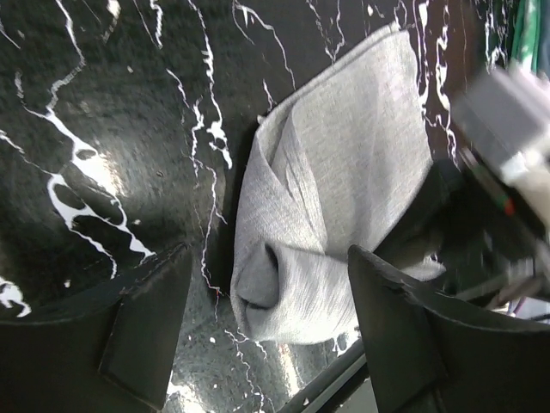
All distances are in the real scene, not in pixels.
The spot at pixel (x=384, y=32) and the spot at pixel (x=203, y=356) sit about 10.7 in from each other.
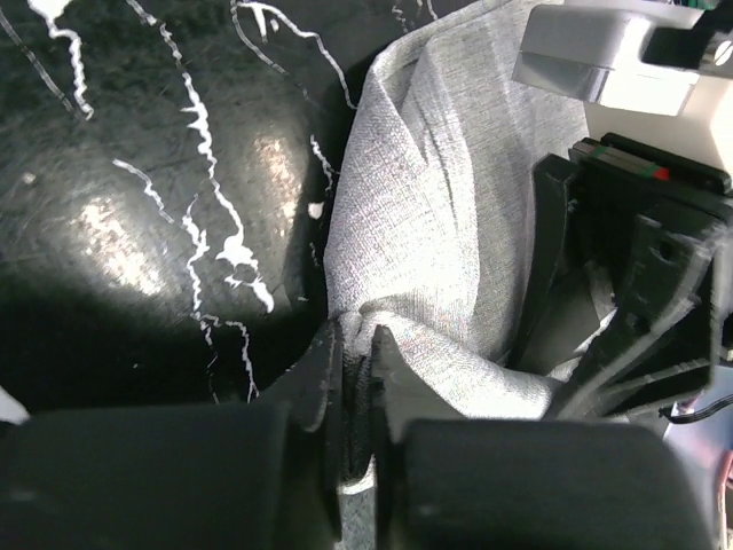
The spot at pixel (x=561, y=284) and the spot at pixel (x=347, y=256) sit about 4.1 in from each other.
